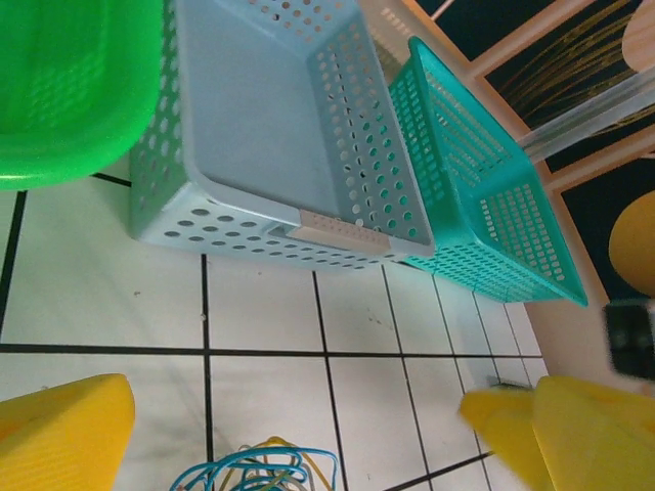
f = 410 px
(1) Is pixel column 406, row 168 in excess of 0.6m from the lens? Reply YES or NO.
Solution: NO
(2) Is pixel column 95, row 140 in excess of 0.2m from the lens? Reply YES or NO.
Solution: NO
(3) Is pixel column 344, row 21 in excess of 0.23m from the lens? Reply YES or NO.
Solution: YES
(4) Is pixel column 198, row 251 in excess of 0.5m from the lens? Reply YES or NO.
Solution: NO
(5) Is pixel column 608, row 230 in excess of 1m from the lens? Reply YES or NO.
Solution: NO
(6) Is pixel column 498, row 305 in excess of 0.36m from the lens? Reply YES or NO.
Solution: YES
